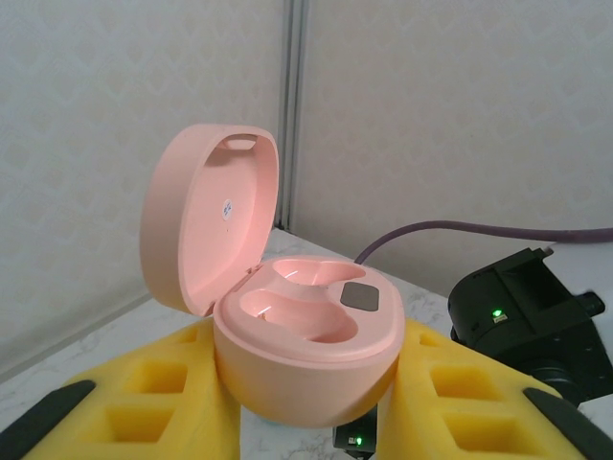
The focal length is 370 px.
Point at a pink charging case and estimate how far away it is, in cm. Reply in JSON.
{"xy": [309, 328], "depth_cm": 8.1}
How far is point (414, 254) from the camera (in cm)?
76.3
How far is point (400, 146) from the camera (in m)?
0.703
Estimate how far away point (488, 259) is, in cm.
68.4
